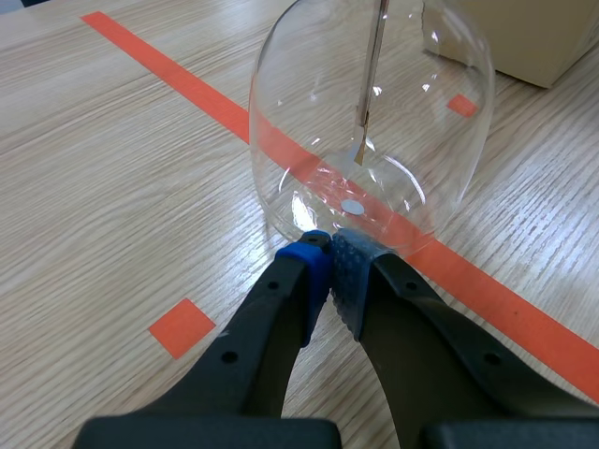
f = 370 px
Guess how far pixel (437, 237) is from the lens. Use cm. 17.4 cm.
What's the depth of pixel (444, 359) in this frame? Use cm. 8.7 cm.
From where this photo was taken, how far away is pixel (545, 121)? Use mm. 225 mm.
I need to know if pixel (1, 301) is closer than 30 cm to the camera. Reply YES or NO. YES.
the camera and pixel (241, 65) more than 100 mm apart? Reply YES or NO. YES.
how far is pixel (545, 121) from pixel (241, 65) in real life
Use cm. 20.9 cm.
